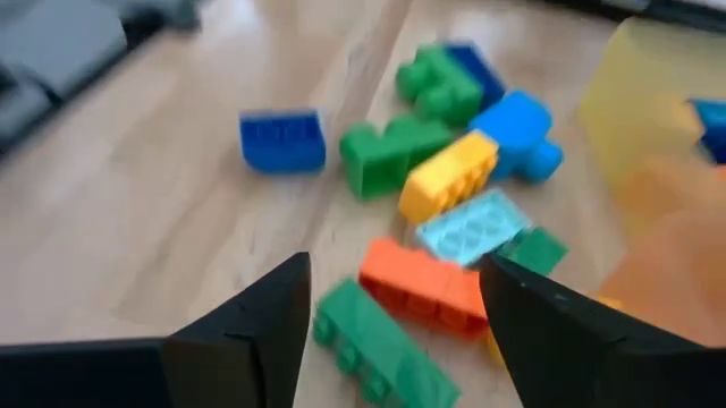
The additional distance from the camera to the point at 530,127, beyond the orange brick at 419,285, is 77 millimeters.
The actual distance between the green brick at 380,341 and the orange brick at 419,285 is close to 31 millimeters.
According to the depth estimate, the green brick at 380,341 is 143 millimeters from the camera.
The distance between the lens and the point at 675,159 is 196 millimeters.
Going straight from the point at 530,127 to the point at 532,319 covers 189 millimeters.
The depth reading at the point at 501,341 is 92 millimeters.
